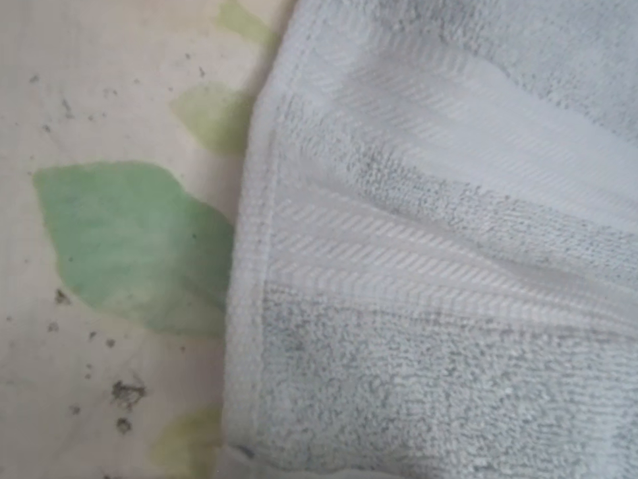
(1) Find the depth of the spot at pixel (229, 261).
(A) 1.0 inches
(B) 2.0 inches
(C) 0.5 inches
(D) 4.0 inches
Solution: (D) 4.0 inches
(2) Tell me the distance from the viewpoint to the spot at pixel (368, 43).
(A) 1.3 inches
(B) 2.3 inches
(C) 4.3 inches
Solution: (C) 4.3 inches
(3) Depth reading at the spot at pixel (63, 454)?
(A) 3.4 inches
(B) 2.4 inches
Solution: (A) 3.4 inches
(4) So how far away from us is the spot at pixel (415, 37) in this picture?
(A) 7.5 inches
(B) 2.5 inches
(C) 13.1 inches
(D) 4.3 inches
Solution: (D) 4.3 inches
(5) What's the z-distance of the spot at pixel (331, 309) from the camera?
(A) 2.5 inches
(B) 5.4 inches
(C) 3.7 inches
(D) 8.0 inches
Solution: (C) 3.7 inches
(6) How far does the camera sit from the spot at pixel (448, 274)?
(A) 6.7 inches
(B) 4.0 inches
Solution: (B) 4.0 inches
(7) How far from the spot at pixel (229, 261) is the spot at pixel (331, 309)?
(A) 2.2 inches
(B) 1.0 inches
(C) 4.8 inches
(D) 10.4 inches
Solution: (B) 1.0 inches
